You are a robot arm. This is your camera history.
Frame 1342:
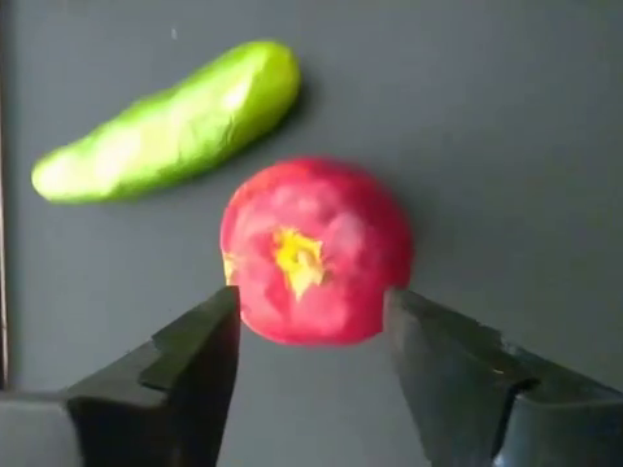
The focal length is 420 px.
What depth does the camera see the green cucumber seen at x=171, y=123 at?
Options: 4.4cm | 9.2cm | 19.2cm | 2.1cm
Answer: 19.2cm
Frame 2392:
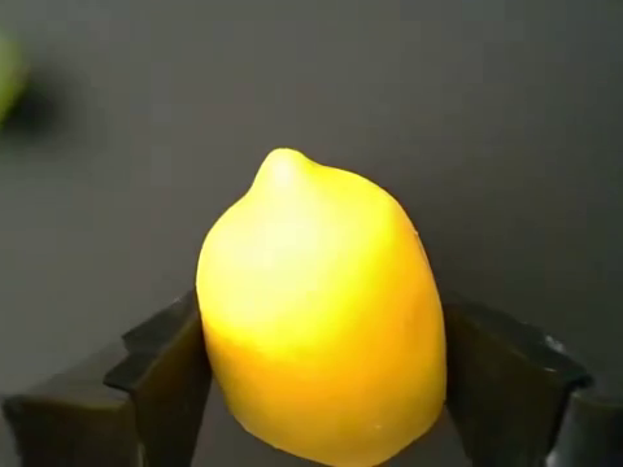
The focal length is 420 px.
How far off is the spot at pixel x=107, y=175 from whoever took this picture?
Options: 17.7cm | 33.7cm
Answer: 17.7cm
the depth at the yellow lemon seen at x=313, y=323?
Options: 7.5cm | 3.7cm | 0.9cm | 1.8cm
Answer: 7.5cm
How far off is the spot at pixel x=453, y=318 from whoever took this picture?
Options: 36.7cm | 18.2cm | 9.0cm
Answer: 9.0cm
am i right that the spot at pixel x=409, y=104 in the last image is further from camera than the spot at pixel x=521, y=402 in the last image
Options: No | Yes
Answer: Yes
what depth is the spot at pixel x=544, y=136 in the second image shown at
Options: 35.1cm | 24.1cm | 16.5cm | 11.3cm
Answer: 16.5cm
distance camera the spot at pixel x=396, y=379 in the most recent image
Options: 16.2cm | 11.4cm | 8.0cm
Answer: 8.0cm
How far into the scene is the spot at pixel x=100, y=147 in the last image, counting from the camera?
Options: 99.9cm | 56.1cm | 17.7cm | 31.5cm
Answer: 17.7cm
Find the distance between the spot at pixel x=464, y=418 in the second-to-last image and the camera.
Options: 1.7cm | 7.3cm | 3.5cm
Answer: 7.3cm
